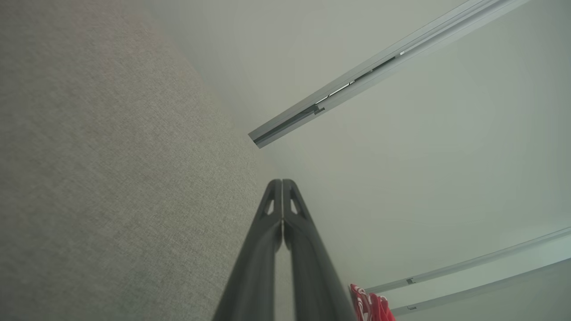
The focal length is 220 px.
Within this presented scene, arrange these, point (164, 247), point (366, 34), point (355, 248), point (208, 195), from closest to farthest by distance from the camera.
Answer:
1. point (164, 247)
2. point (208, 195)
3. point (366, 34)
4. point (355, 248)

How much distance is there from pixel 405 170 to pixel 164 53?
78.6 cm

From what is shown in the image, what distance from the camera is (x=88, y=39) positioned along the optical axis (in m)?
0.188

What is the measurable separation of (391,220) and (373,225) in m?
0.072

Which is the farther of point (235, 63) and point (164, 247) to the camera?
point (235, 63)

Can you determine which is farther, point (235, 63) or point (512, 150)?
point (512, 150)

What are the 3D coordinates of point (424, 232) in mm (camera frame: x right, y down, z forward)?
(595, 270, 931)

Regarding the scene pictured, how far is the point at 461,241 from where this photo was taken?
94.9 centimetres

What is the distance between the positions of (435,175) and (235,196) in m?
0.794

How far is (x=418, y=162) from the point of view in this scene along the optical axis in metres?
0.763

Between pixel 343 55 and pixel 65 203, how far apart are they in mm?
643

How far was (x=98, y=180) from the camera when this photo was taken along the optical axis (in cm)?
14.3

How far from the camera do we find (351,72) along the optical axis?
2.027 feet

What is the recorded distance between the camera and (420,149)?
736mm

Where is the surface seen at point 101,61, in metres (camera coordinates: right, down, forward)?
(-0.165, -0.096, 0.188)

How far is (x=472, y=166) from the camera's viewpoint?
2.493 feet

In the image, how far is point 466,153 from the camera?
73.6cm

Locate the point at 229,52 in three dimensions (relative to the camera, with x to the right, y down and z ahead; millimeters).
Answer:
(-157, -322, 599)

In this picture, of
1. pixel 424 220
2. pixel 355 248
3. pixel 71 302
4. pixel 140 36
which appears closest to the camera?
pixel 71 302

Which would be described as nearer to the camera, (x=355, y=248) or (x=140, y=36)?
(x=140, y=36)

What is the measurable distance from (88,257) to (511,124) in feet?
3.365

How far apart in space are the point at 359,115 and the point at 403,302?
1.087 metres

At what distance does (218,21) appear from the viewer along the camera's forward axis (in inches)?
22.06
